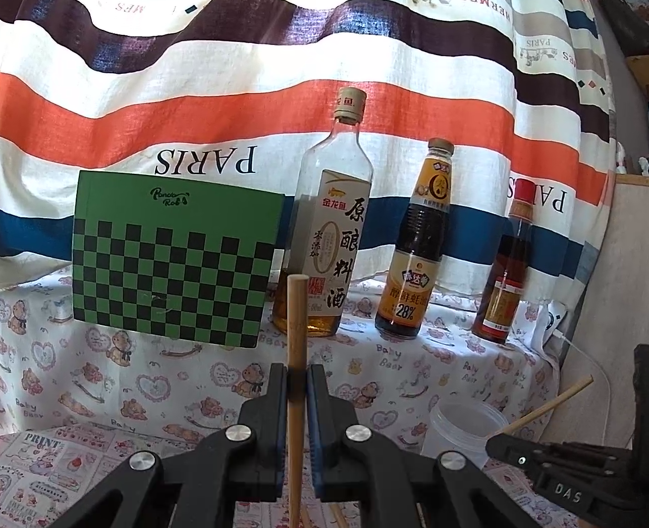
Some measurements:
Q1. Give the depth of the spot at pixel (65, 472) relative to the camera. I need it in cm.
A1. That's 16.4cm.

Q2. Give the depth of the spot at pixel (217, 274) relative to the camera. I need it in cm.
A2. That's 23.4cm.

Q3. Give the depth of the spot at pixel (234, 39) relative to the camera. I need it in cm.
A3. That's 25.2cm.

Q4. Give the depth of the spot at pixel (499, 272) relative to the camera. I need it in cm.
A4. That's 42.3cm.

Q5. Give the depth of the spot at pixel (449, 118) relative to the camera. I need it in cm.
A5. That's 35.0cm.

Q6. Give the depth of the spot at pixel (82, 148) relative to the camera. I need it in cm.
A6. That's 24.3cm.

